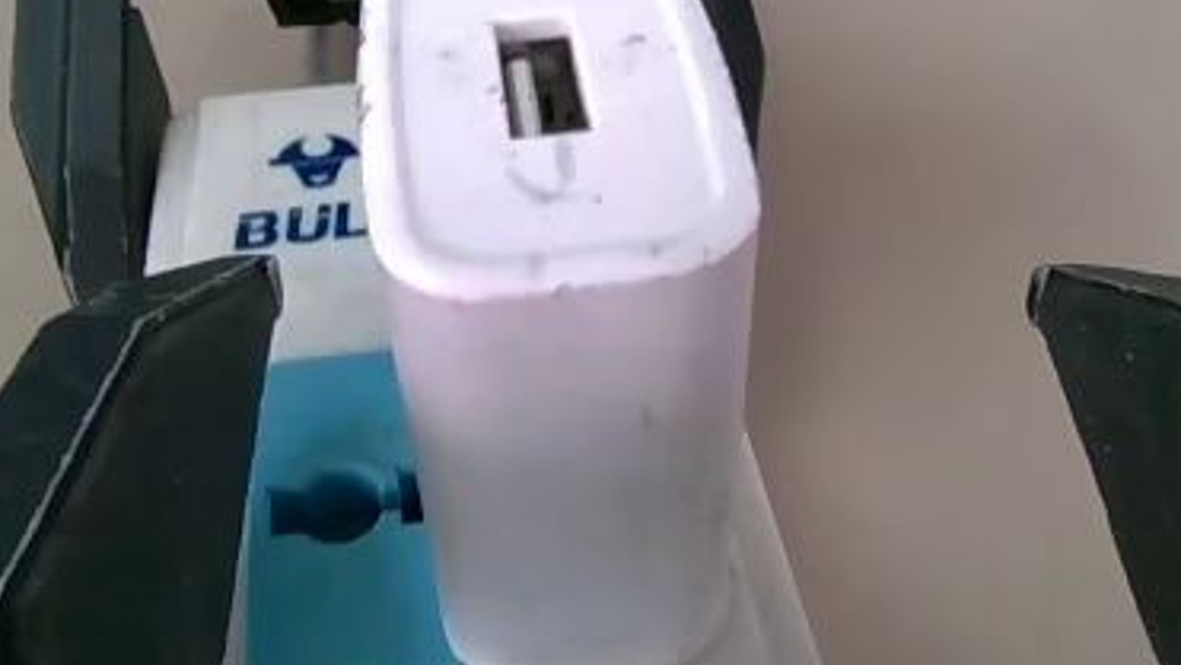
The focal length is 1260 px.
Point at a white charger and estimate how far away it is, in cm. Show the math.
Position in the image: (558, 160)
Edges: (393, 317), (753, 272)
Apparent size = √((753 - 393)² + (317 - 272)²) = 363 px
Actual size ≈ 2.3 cm
Distance = focal length · actual size / apparent size = 1260 · 2.3 / 363 = 8.0 cm
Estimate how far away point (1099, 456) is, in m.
0.093
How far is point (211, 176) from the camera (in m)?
0.139
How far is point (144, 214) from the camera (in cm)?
14.1
